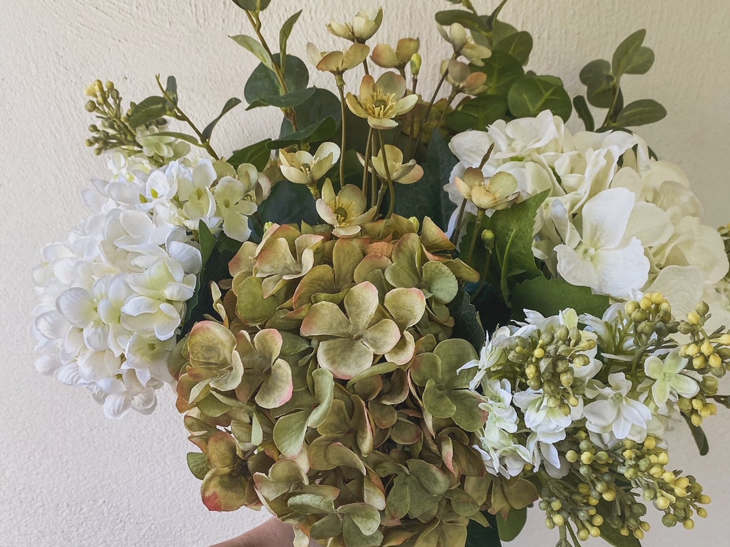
What is the longest dimension of the white hydrangea bloom at (133,270) (centimetres)? Leave out the unit.

14.4

Range to the white hydrangea bloom at (133,270) (centimetres)? Leave out the unit.

45.9

